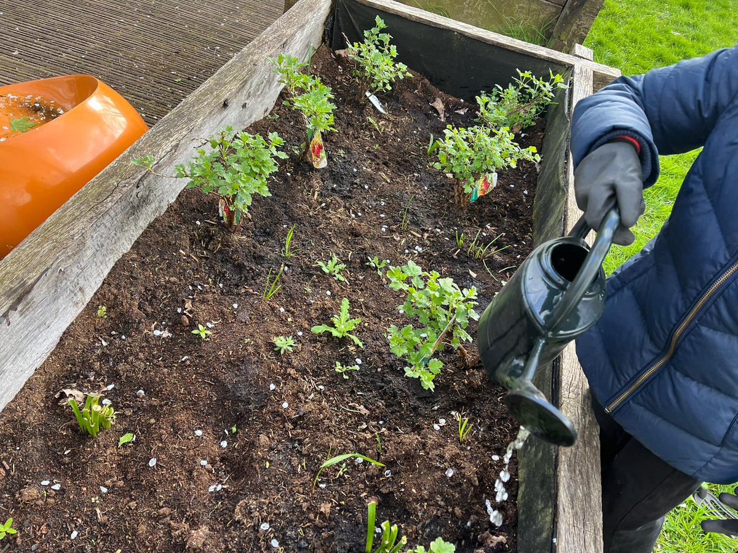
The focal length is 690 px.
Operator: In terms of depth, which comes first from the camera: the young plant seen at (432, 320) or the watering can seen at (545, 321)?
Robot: watering can
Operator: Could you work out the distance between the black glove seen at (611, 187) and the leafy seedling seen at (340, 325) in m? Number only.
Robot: 0.621
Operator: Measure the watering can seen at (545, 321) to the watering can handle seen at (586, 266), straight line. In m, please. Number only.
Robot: 0.102
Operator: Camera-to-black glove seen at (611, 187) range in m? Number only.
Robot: 1.011
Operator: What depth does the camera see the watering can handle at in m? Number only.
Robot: 0.860
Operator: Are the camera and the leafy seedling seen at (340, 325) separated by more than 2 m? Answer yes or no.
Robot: No
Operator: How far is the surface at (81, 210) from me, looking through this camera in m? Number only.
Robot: 1.344
